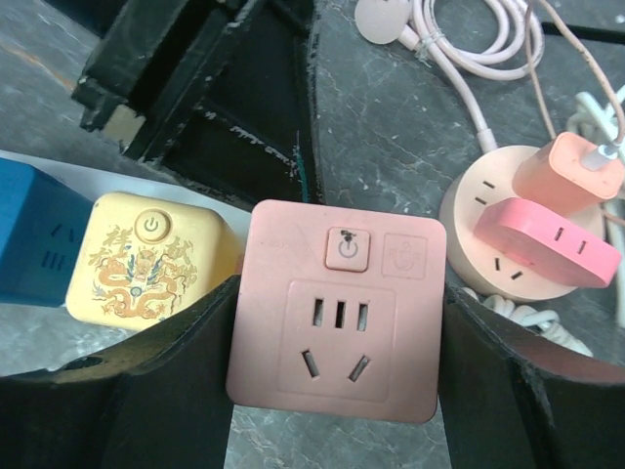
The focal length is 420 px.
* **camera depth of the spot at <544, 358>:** 0.074 m
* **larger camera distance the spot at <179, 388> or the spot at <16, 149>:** the spot at <16, 149>
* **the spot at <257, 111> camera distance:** 0.143 m
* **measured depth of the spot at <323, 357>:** 0.115 m
